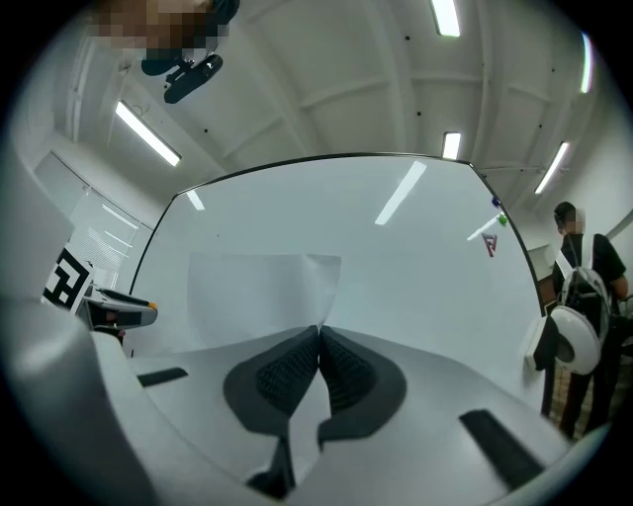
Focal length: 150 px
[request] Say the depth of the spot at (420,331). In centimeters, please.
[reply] 18.7
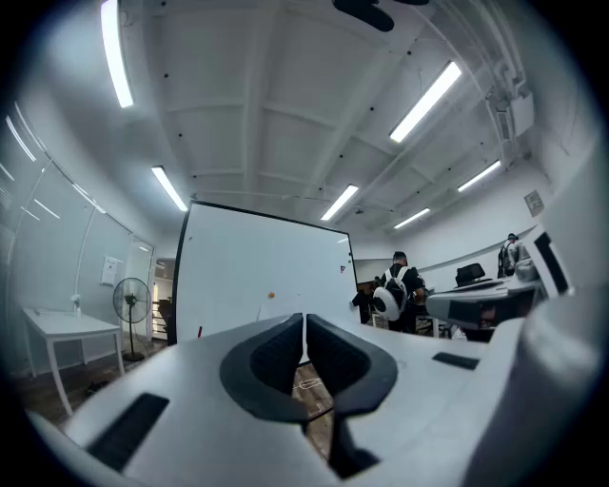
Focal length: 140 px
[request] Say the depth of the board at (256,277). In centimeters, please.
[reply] 74.5
